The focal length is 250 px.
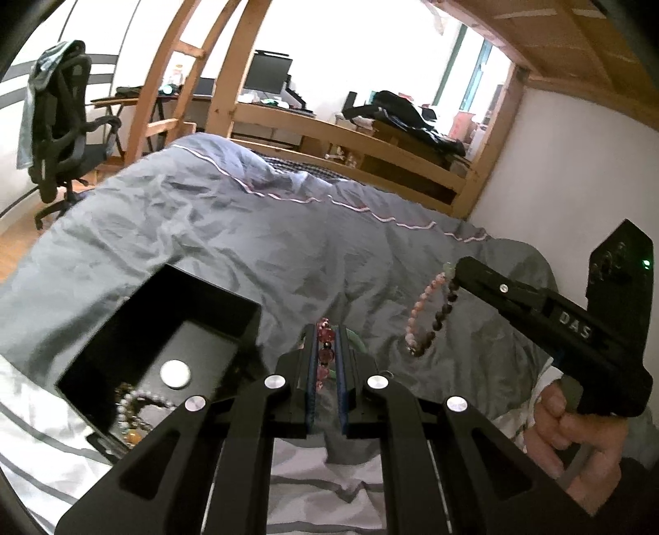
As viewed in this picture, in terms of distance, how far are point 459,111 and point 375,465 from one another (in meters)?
1.67

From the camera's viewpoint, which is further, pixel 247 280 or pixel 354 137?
pixel 354 137

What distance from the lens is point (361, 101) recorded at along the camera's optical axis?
1.68 metres

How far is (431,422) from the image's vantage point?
0.07 metres

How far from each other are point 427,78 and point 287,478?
7.818ft

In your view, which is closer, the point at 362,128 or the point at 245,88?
the point at 362,128

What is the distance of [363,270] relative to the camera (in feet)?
1.40

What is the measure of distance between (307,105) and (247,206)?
1755 mm

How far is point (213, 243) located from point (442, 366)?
37.9 centimetres

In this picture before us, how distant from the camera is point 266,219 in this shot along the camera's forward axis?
1.486 feet

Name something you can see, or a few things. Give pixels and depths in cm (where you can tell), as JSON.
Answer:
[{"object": "pink-and-brown bracelet", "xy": [428, 317]}, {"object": "bed", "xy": [247, 231], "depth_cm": 40.8}, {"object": "red bracelet", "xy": [325, 350]}]

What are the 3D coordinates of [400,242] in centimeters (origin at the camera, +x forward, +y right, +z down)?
(55.1, 16.4, -7.1)

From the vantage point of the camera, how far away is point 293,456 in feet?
0.55

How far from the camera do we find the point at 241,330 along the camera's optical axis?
0.822 ft

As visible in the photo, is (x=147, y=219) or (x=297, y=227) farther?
(x=297, y=227)

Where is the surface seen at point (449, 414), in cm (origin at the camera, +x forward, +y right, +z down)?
(6.1, 3.6, 4.2)

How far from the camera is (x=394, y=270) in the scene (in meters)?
0.46

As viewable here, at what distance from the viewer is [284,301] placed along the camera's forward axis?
0.32m
